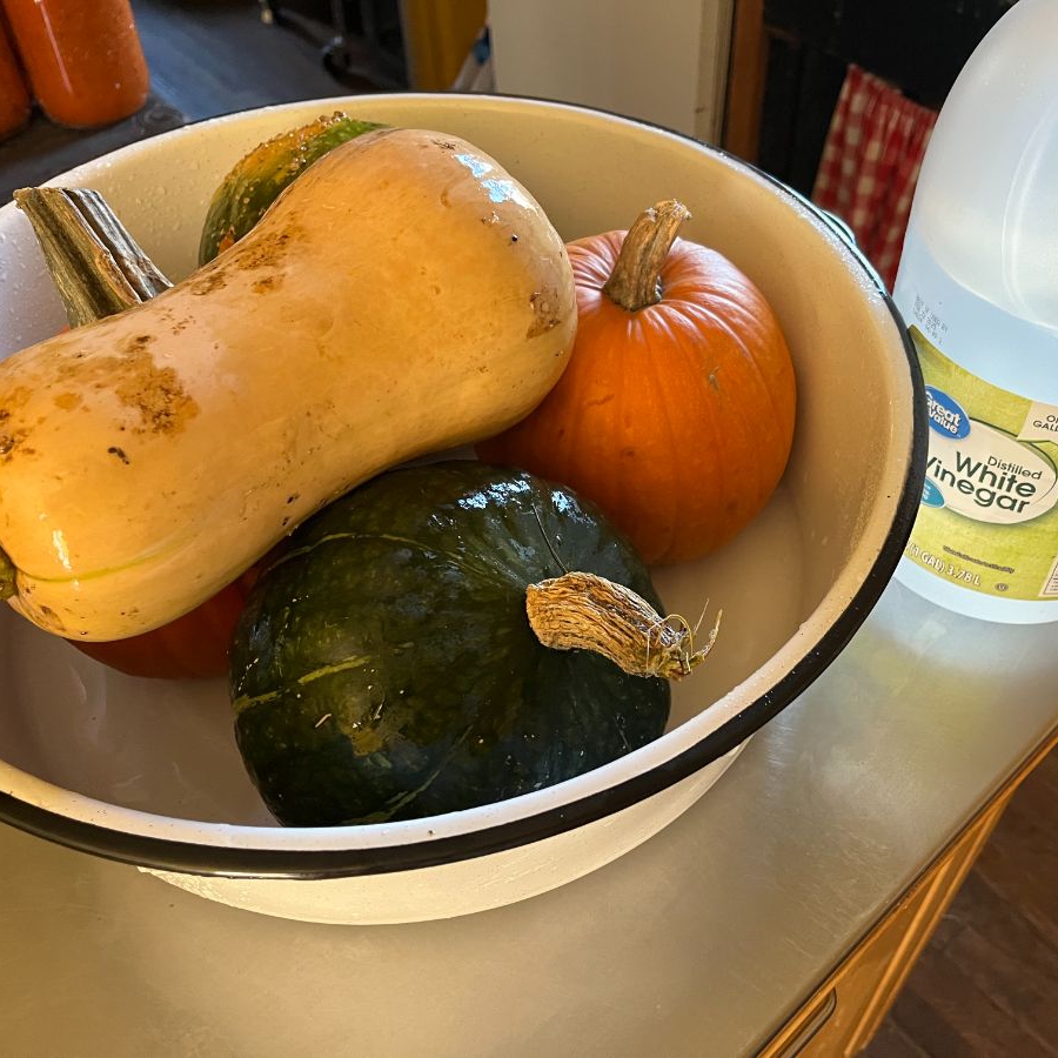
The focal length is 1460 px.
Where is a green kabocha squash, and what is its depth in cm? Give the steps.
Location: (447, 648)
Edges: (235, 703), (655, 593)
Size in the image = √((655 - 235)² + (703 - 593)²) = 434 px
Actual size ≈ 15.6 cm
Distance = focal length · actual size / size in the image = 1460 · 15.6 / 434 = 52.5 cm
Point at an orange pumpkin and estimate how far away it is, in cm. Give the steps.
Location: (663, 393)
Edges: (660, 203), (669, 562)
Size in the image = √((669 - 660)² + (562 - 203)²) = 359 px
Actual size ≈ 15.5 cm
Distance = focal length · actual size / size in the image = 1460 · 15.5 / 359 = 63.0 cm
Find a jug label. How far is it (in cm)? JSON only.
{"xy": [1044, 484], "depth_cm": 58.8}
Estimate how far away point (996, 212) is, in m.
0.601
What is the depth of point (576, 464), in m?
0.636
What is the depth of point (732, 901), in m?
0.577
